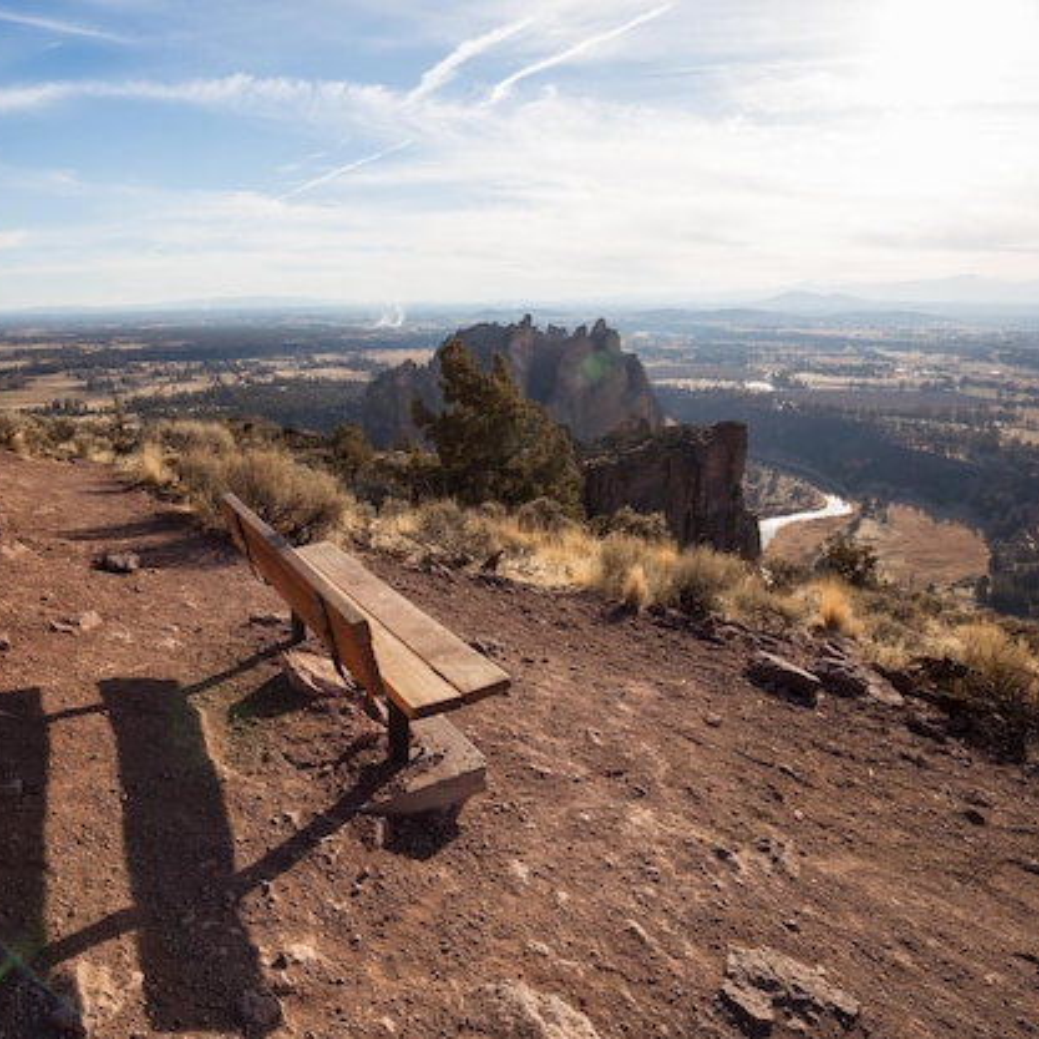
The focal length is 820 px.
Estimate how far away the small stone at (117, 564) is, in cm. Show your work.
Opposite edges: (94, 563), (140, 562)
Real span ≈ 35.9 cm
Apparent span = √((140 - 94)² + (563 - 562)²) = 46 px
Depth = focal length × real span / apparent span = 820 × 35.9 / 46 = 640.0 cm
